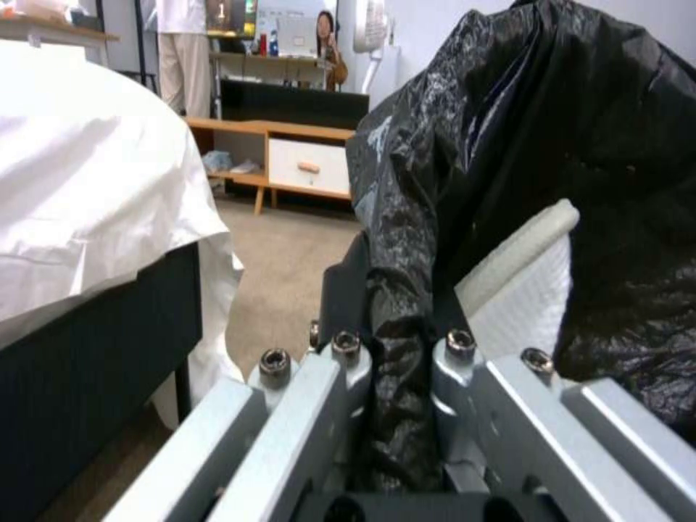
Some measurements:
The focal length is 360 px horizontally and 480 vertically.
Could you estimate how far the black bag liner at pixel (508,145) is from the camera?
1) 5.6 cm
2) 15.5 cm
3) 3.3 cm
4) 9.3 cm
2
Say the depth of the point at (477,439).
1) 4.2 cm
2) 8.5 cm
2
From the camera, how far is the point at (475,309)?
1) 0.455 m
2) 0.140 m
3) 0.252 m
2
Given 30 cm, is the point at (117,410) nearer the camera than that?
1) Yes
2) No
2
